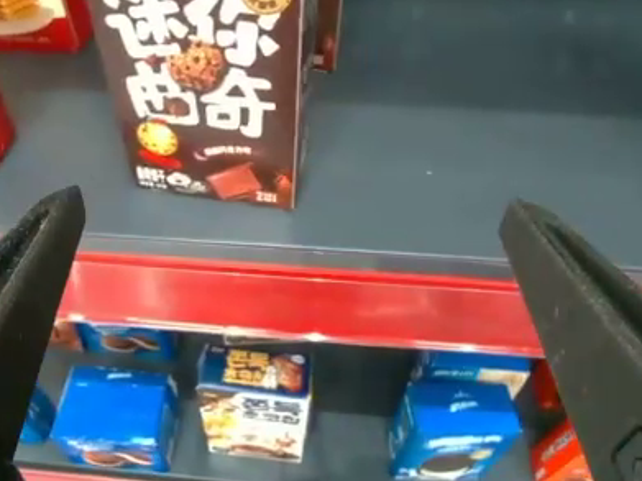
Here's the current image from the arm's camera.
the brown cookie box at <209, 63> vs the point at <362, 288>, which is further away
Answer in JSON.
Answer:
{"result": "point at <362, 288>"}
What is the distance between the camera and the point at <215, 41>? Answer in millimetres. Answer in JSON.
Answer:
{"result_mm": 206}
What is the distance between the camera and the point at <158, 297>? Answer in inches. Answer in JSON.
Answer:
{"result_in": 10.2}
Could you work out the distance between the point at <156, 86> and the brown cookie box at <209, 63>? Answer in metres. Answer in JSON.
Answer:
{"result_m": 0.027}
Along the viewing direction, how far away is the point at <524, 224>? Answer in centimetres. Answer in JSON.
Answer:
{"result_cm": 12.2}
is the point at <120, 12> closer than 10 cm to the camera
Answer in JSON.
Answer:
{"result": false}
